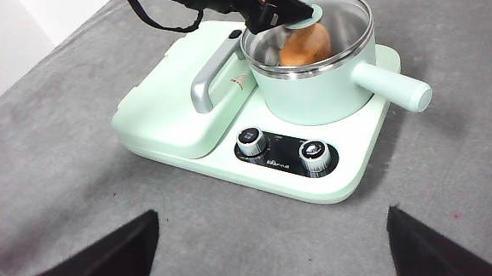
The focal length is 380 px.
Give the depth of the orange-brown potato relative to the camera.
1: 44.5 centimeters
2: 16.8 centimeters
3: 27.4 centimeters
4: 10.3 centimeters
1
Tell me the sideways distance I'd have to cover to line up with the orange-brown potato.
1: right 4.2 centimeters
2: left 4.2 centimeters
1
